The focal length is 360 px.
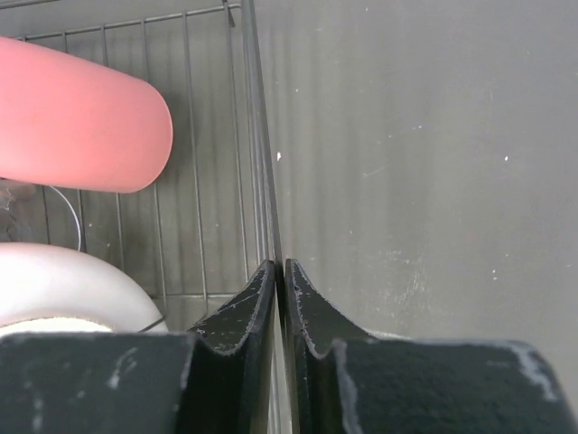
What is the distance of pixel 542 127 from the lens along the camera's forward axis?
25.8cm

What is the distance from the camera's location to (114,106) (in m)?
0.191

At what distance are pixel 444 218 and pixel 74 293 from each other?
0.245 meters

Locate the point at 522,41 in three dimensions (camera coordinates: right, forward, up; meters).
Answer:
(0.173, 0.260, 0.133)

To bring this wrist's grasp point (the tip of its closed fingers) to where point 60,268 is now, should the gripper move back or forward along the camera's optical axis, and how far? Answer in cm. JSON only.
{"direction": "forward", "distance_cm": 3.6}

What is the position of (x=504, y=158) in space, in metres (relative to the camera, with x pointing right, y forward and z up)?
(0.160, 0.259, 0.045)

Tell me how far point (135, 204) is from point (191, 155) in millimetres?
58

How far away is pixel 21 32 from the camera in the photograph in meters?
0.275

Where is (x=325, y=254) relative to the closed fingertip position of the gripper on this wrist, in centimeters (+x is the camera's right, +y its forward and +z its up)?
(3.1, 11.6, -0.6)

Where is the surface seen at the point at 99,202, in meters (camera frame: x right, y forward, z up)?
(-0.146, 0.271, 0.014)

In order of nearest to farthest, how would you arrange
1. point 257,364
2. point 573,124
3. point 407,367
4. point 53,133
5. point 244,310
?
1. point 407,367
2. point 257,364
3. point 244,310
4. point 53,133
5. point 573,124

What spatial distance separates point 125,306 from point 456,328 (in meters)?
0.230

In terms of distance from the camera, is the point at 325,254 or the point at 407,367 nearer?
the point at 407,367

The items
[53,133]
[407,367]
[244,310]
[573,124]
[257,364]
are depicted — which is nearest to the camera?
[407,367]

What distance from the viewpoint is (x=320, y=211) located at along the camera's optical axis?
10.44 inches

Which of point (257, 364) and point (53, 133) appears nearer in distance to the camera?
point (257, 364)

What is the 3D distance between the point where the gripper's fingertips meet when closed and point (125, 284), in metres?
0.121

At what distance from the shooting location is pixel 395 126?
10.36 inches

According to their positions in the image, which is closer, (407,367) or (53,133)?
(407,367)

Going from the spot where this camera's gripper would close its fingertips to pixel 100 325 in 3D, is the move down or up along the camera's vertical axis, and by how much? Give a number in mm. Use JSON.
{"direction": "down", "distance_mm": 38}

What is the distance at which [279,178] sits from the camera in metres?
0.267

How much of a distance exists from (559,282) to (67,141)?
33.0 centimetres

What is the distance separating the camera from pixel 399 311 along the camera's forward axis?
0.860ft

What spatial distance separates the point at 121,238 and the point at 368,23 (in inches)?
9.79

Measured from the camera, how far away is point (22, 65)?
0.151 metres

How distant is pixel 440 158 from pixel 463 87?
0.184ft

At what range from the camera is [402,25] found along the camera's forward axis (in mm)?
263
